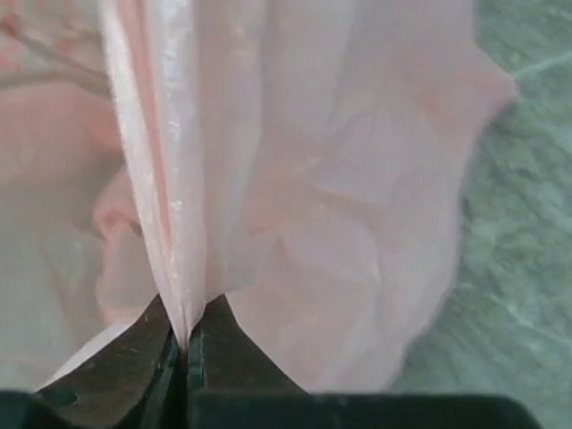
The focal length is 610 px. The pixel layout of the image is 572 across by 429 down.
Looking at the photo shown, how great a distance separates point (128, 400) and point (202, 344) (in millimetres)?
24

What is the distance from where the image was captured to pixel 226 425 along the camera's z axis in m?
0.033

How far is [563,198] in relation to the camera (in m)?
0.305

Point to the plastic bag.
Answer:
[171,122]

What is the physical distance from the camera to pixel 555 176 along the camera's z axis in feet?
1.000

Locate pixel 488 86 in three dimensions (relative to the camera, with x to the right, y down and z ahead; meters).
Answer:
(0.097, -0.062, 0.305)

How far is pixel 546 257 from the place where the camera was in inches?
12.07

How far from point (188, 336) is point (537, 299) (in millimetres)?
248

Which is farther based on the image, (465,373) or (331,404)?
(465,373)

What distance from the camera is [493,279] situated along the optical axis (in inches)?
12.20

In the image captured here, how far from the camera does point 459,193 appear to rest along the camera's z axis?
0.309 meters

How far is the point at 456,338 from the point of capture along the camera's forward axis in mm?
313

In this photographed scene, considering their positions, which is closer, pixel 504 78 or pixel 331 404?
pixel 331 404

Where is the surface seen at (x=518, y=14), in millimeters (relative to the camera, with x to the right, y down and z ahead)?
(111, -96, 305)

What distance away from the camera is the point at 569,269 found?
12.02 inches

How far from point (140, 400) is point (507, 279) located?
26.6 centimetres
